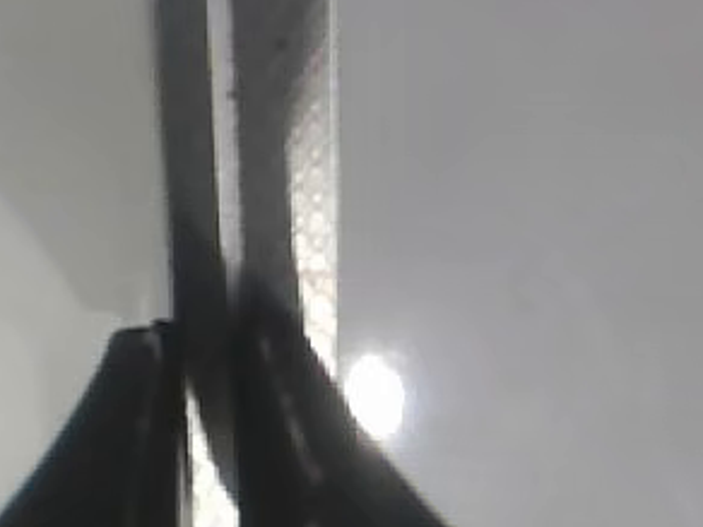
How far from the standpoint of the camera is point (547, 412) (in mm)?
152

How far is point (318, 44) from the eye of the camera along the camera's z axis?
11.2 centimetres

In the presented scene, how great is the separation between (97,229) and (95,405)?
3.4cm

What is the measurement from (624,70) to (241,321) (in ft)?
0.158

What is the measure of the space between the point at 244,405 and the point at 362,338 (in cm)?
3.9

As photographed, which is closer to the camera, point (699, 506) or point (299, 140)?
point (299, 140)

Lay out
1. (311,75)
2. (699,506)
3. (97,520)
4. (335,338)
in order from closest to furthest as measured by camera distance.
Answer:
(97,520), (311,75), (335,338), (699,506)

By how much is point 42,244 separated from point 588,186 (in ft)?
0.199

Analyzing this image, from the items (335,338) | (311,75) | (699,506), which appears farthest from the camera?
(699,506)

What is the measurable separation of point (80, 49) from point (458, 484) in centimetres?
7.5

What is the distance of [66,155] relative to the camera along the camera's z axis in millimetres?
122

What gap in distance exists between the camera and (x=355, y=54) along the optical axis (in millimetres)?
117

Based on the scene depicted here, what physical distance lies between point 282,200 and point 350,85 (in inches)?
0.54

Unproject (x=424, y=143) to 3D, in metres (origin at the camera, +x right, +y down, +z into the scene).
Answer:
(0.008, -0.013, 0.129)

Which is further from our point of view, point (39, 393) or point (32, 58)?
point (39, 393)

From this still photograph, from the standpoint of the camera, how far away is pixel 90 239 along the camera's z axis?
129 millimetres

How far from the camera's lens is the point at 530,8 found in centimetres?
12.3

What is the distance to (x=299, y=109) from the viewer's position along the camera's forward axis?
113mm

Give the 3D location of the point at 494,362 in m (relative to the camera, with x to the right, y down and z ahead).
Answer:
(0.017, 0.011, 0.147)

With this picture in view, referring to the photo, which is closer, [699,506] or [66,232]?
[66,232]

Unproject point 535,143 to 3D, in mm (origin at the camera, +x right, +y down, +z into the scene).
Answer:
(20, -13, 132)

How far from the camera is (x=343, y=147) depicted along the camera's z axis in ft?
0.410

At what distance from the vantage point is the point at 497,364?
0.147 meters
